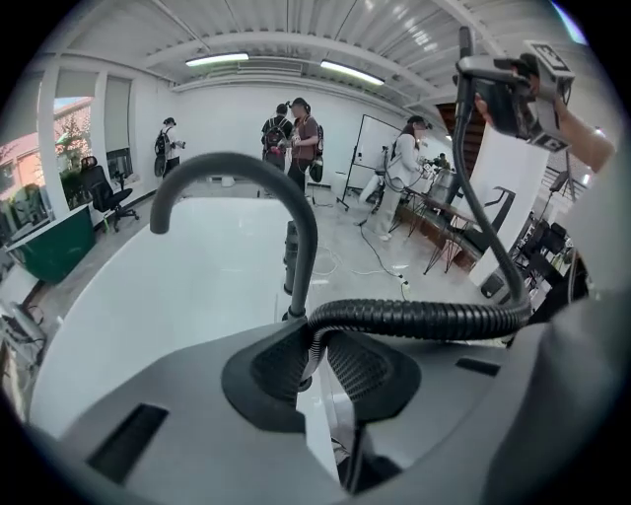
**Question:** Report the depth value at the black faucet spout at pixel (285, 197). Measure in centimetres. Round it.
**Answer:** 13 centimetres

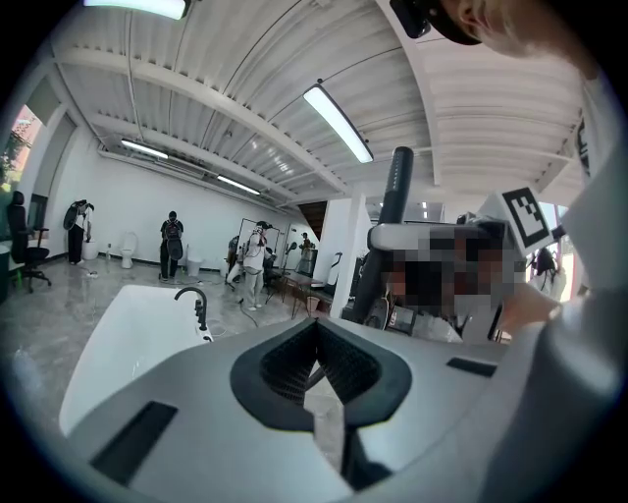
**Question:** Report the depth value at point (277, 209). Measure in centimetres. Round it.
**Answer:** 529 centimetres

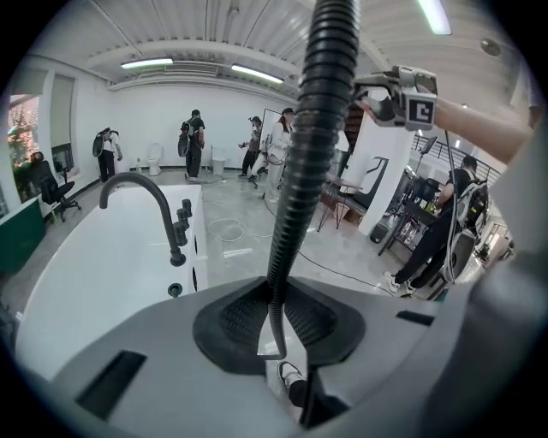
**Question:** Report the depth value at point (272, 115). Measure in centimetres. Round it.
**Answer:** 235 centimetres

